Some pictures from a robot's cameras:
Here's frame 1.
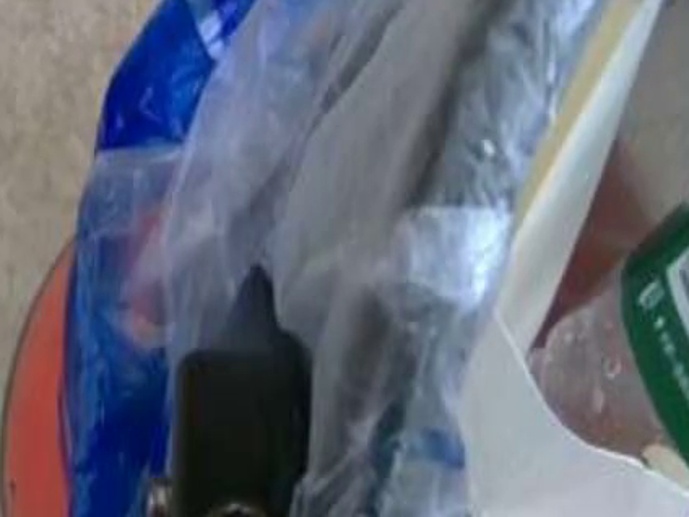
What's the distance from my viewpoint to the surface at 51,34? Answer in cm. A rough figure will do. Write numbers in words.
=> fifty centimetres
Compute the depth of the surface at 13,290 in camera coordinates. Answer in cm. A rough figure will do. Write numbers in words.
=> forty-three centimetres
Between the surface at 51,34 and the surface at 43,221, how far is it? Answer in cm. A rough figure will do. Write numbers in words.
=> ten centimetres
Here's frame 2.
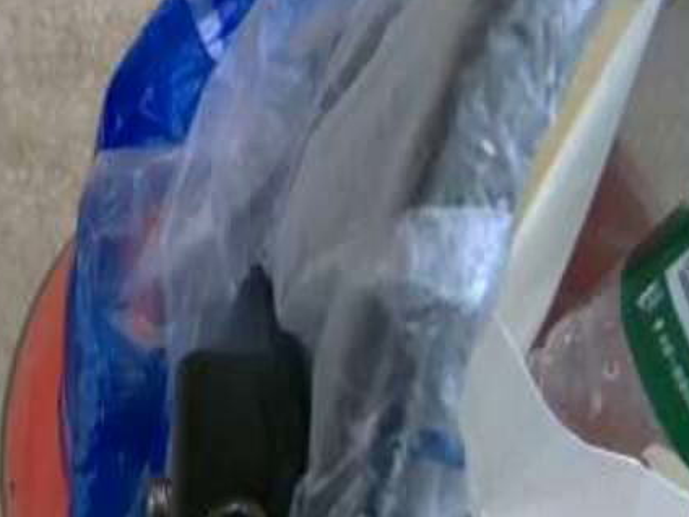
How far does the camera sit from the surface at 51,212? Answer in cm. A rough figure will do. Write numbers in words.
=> forty-eight centimetres
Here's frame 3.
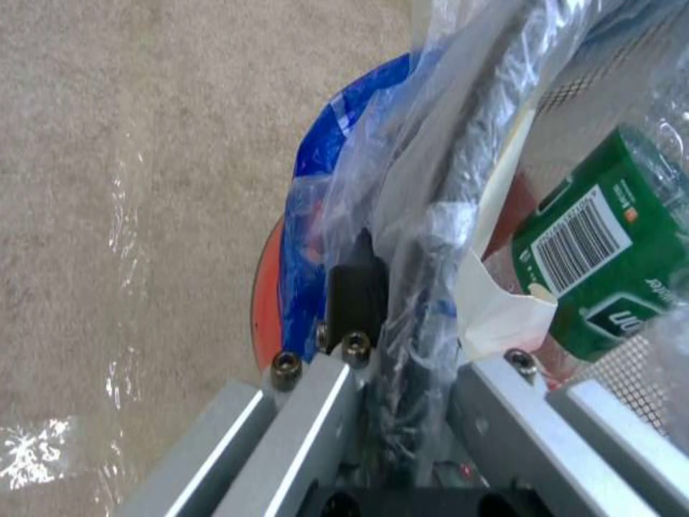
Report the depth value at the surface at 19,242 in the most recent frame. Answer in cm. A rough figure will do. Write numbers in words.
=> thirty-seven centimetres
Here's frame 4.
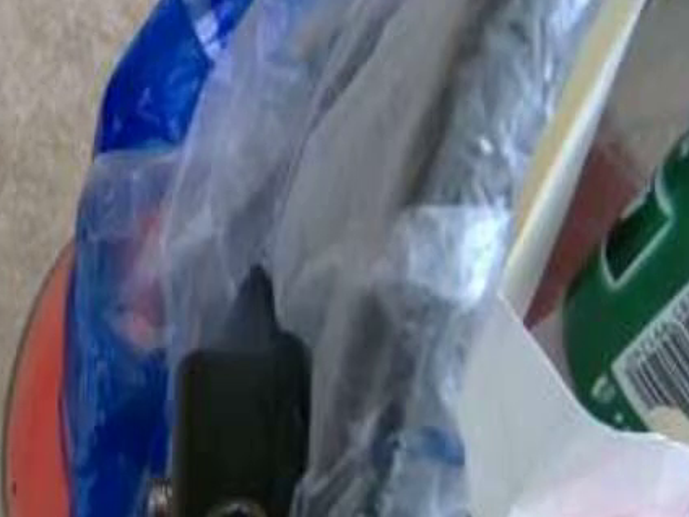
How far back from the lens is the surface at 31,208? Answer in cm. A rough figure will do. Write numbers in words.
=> forty-eight centimetres
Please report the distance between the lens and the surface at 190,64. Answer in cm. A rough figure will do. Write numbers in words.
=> sixteen centimetres
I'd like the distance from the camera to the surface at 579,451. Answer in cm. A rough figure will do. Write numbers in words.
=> thirteen centimetres
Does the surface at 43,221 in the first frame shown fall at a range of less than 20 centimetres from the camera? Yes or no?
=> no
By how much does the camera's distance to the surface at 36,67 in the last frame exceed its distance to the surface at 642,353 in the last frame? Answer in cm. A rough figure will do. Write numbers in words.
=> thirty-six centimetres
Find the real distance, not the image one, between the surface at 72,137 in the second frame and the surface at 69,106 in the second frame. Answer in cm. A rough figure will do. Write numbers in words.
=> two centimetres
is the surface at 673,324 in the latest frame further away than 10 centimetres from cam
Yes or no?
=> yes
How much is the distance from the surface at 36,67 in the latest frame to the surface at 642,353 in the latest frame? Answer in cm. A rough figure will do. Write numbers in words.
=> forty-six centimetres
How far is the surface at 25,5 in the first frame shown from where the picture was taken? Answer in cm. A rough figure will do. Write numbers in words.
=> forty-nine centimetres
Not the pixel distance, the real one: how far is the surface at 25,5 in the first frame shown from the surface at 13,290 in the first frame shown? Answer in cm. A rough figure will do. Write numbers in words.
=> fifteen centimetres
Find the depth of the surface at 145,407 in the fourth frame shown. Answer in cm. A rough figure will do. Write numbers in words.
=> fourteen centimetres
